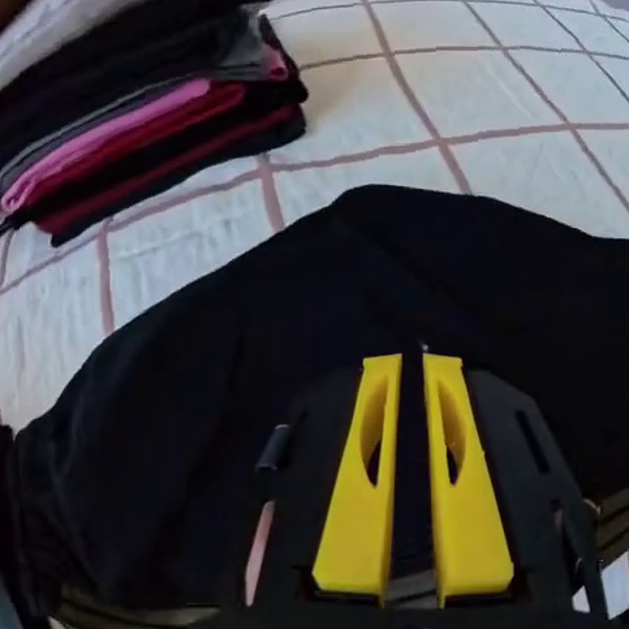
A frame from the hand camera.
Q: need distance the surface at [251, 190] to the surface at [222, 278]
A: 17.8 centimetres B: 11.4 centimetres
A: B
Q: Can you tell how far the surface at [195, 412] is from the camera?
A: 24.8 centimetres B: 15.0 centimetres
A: A
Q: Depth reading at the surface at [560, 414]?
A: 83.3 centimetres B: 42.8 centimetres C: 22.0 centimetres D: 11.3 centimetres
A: C
